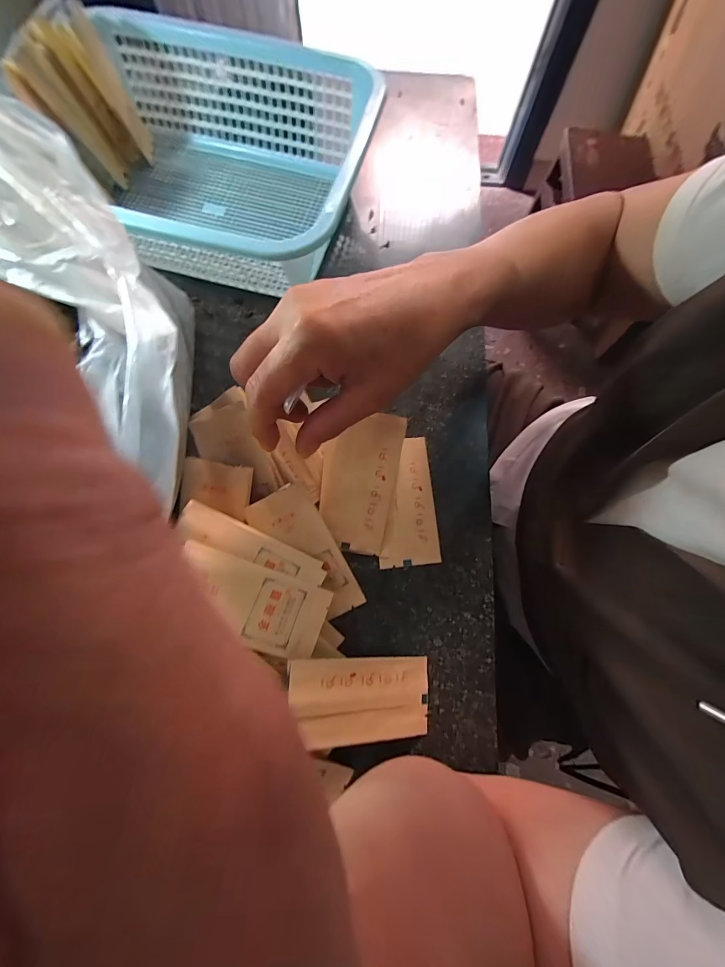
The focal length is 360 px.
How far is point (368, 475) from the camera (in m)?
0.285
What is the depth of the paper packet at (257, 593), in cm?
24.7
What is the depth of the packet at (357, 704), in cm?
25.1
